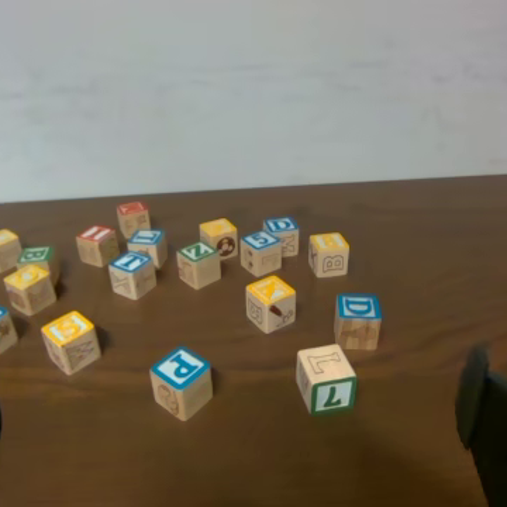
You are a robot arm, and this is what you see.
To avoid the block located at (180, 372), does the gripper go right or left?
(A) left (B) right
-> B
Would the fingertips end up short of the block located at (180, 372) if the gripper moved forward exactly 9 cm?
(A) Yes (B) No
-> A
